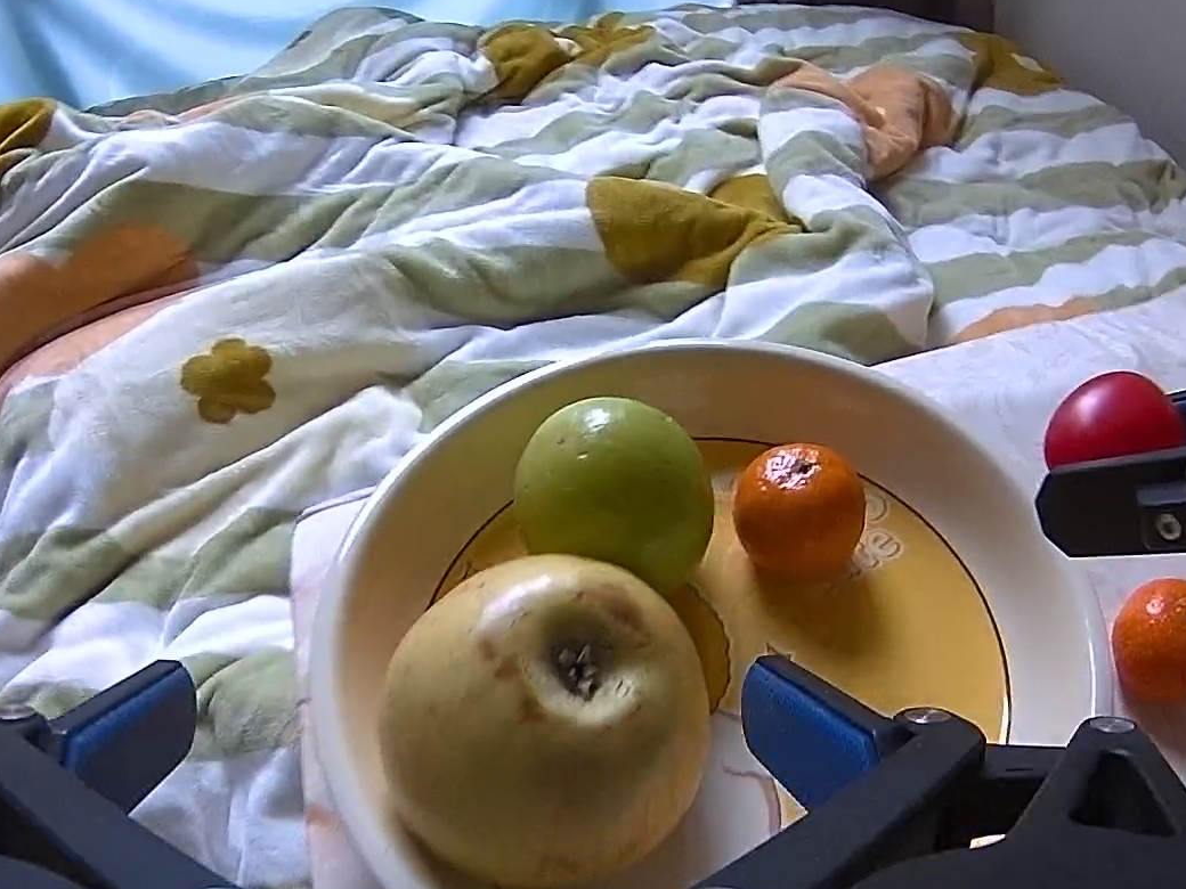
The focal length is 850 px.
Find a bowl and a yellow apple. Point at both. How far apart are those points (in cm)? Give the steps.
Bowl: pixel (958, 610), depth ≈ 20.2 cm
Yellow apple: pixel (546, 702), depth ≈ 14.6 cm
Difference in the image plane ≈ 12.0 cm
Depth difference = 20.2 - 14.6 = 5.6 cm
Total distance = √(difference in the image plane² + depth difference²) = √(12.0² + 5.6²) = 13.2 cm
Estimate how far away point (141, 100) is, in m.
1.056
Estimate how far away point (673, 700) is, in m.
0.151
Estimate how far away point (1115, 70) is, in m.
0.843
